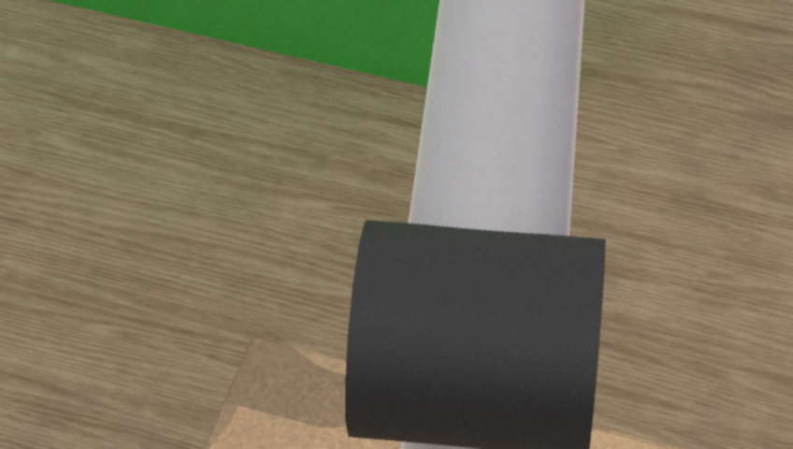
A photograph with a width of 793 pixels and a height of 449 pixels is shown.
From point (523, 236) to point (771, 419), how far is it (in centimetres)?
134.0

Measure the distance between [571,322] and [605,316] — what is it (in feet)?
4.609

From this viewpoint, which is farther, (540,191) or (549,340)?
(540,191)

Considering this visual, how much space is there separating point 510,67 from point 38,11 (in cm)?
165.2

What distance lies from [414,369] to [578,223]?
148.1cm

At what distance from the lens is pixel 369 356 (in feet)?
2.564

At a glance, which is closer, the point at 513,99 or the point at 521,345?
the point at 521,345

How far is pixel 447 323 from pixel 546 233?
2.91 inches

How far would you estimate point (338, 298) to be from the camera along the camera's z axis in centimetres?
219.0

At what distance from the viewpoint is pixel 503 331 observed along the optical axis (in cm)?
77.7

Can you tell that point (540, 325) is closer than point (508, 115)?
Yes

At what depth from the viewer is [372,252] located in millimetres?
793

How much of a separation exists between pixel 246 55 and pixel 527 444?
5.406 ft

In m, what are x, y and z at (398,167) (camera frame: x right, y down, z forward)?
(0.003, -0.063, 2.300)

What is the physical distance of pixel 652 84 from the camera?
2372mm

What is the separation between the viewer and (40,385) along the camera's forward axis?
212.7 cm

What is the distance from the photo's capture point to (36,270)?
2218mm

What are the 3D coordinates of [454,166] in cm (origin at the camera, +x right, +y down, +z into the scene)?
(2.4, -2.4, 84.7)

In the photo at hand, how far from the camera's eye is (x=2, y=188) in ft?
7.511

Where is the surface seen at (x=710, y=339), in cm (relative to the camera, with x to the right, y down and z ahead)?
(32.9, 12.0, 215.2)

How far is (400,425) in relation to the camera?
2.611ft
